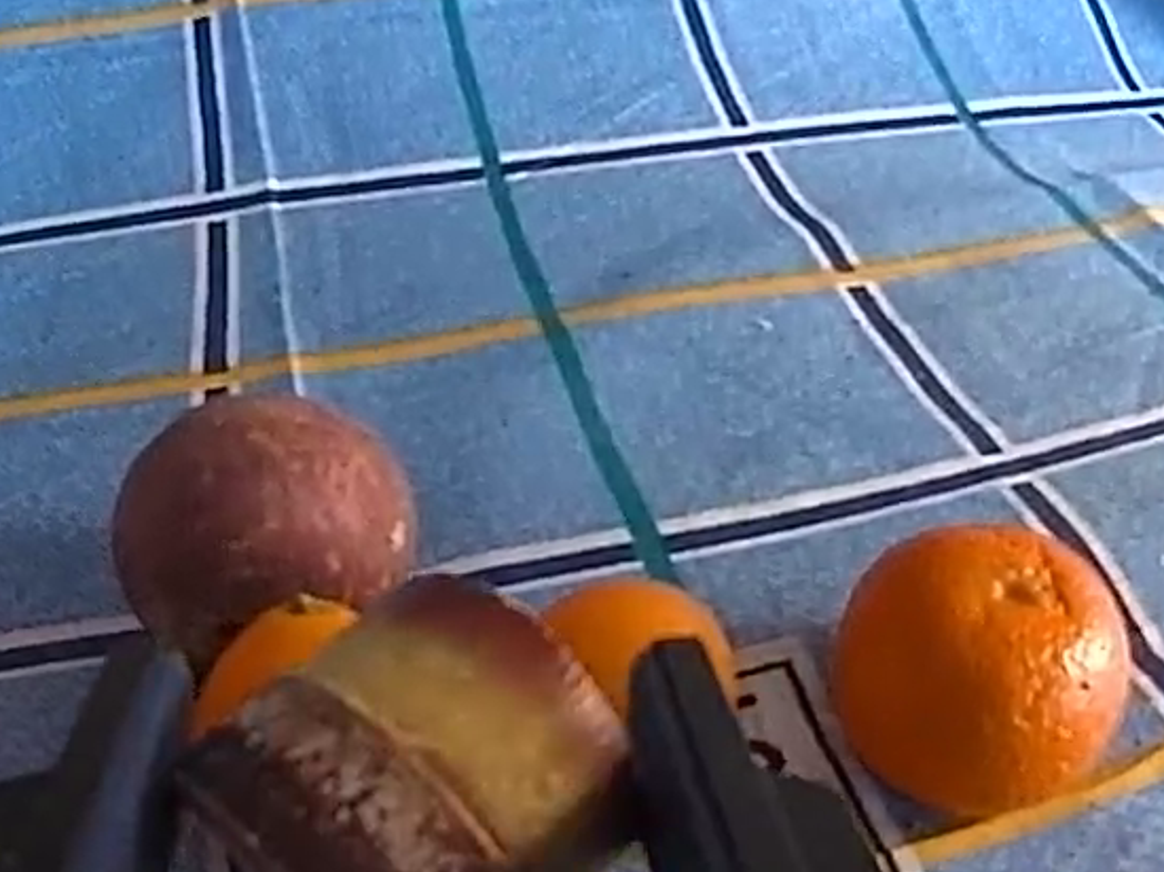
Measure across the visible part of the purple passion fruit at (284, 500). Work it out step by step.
Actual size ≈ 4.7 cm
Opposite edges: (114, 572), (393, 455)
Size in pixels = √((393 − 114)² + (572 − 455)²) = 303 px
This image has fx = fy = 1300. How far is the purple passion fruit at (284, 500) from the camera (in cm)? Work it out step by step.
Distance = focal length × actual size / size in pixels = 1300 × 4.7 / 303 = 20.2 cm
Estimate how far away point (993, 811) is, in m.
0.17
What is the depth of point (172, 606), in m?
0.19
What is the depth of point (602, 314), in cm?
30.1
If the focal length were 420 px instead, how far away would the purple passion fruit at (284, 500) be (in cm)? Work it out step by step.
Distance = focal length × actual size / size in pixels = 420 × 4.7 / 303 = 6.5 cm
